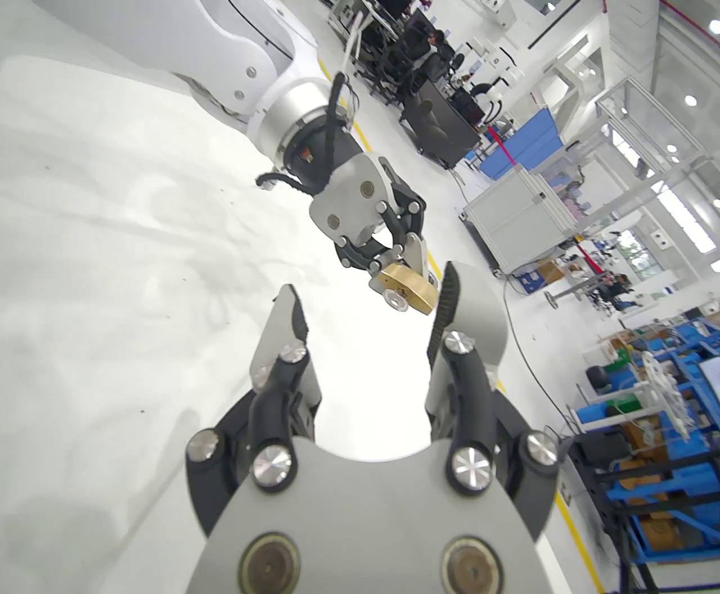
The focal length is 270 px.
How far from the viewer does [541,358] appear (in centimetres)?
259.5

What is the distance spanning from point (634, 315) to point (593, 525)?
232.40 inches

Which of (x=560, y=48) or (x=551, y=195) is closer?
(x=551, y=195)

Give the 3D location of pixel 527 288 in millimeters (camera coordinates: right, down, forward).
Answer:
(2111, 32, 3374)

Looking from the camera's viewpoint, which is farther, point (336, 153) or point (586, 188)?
point (586, 188)

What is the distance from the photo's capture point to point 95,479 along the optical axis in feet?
0.547

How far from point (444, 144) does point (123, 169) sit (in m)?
4.094

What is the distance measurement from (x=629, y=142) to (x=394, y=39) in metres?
3.261

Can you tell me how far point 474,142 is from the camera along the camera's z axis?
3765 millimetres

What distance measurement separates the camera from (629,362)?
3261 millimetres

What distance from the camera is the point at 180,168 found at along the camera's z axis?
350mm

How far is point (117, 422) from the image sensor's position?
19.2 centimetres

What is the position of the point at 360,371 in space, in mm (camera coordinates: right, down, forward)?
(-3, 114, 355)

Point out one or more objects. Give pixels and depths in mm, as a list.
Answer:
- padlock (413, 292): 209 mm

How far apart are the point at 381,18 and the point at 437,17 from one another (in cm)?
288.7

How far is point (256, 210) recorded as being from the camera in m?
0.396

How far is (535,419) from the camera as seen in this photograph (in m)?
1.926

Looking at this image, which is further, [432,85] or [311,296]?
[432,85]
